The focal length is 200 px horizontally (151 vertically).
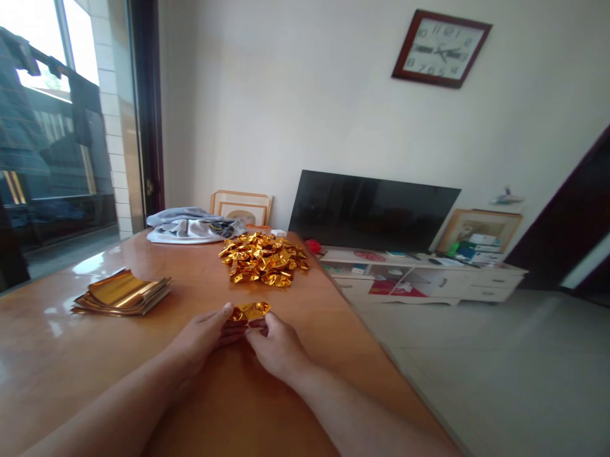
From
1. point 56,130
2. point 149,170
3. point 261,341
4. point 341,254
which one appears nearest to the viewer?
point 261,341

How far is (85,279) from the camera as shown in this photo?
1.608ft

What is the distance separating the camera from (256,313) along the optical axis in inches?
14.13

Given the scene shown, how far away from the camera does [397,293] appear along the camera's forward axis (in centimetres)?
193.9

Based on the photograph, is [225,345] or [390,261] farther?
[390,261]

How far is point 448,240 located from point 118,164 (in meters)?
2.903

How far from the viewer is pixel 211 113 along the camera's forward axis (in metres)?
1.239

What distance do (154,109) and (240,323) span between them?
1.550 metres

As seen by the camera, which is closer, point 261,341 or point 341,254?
point 261,341

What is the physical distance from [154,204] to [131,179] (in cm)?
24.6

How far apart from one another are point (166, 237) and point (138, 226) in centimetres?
74.3

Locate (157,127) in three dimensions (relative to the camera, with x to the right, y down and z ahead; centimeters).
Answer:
(-89.4, -81.1, 112.3)

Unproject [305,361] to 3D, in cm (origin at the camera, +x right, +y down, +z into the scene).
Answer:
(-0.1, 24.0, 26.9)

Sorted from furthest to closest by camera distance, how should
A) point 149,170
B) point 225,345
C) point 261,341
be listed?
1. point 149,170
2. point 225,345
3. point 261,341

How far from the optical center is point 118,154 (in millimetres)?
1097

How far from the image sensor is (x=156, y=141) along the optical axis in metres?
1.140

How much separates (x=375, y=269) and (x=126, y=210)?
2.235 m

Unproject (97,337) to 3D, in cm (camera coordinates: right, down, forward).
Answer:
(-36.3, 25.5, 29.0)

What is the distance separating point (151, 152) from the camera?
112.9cm

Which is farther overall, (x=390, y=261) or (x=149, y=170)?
(x=390, y=261)

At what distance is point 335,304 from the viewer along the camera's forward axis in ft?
1.707

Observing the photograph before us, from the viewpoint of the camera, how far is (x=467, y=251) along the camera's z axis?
221.5 cm

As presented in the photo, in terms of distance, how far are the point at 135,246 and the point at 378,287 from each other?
202.2cm
